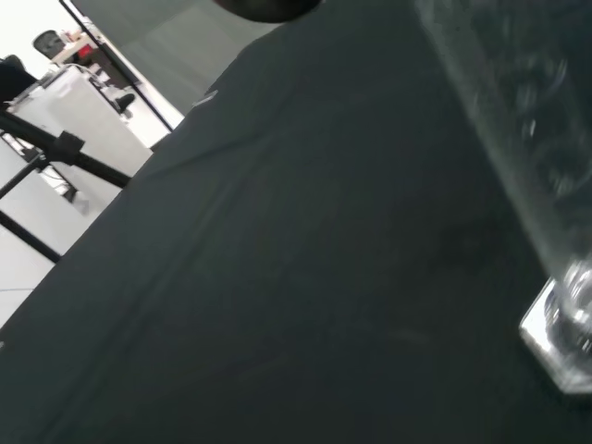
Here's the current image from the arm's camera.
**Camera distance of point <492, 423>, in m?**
around 0.200 m

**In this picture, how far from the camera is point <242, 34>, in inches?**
around 73.4 in

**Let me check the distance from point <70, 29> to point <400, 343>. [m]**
around 7.052 m

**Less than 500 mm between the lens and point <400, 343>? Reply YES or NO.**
YES

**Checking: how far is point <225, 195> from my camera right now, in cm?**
around 49.1 cm

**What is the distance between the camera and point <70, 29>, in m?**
around 6.412 m

